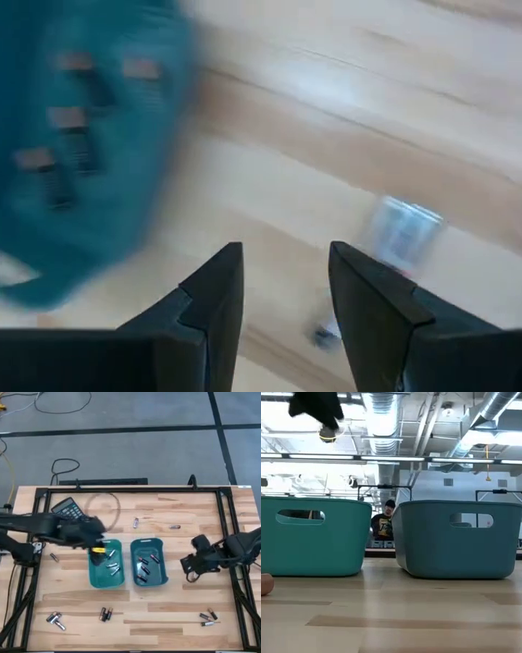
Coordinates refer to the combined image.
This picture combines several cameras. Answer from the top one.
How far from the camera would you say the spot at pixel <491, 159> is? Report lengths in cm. 20
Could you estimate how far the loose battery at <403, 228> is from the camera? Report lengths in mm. 209
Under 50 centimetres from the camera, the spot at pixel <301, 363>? yes
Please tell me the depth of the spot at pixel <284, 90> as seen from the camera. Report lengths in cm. 23
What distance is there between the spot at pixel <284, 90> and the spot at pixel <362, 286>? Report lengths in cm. 17
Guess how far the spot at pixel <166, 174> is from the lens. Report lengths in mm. 249
